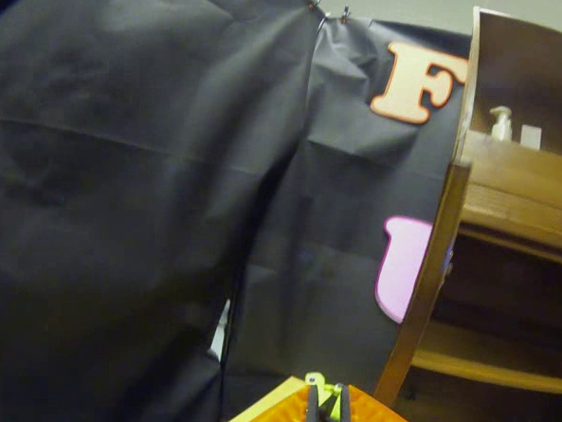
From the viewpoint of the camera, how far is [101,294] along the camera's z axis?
0.380 m

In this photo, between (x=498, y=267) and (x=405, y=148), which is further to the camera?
(x=405, y=148)

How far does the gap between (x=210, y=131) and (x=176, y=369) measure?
574mm

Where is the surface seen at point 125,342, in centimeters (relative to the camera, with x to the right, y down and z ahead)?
(-28.4, 24.0, 43.5)

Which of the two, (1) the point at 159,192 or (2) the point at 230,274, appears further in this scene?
(2) the point at 230,274

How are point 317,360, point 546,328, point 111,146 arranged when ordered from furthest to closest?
point 317,360 > point 546,328 > point 111,146

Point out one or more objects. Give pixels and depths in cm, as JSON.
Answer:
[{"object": "bottle", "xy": [502, 122], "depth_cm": 55.5}]

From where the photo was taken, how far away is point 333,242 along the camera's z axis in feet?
2.500

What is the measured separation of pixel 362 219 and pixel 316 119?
327 mm

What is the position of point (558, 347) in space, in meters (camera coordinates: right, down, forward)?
(0.651, 0.349, 0.423)

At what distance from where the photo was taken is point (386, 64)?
2.711 feet

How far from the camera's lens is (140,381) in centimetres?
48.3

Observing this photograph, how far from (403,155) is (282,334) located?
626 millimetres

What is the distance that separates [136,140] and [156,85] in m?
0.109

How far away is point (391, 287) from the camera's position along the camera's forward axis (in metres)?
0.674

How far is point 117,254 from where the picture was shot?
1.310 ft

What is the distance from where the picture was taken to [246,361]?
69.6cm

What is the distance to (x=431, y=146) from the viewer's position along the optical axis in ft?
2.334
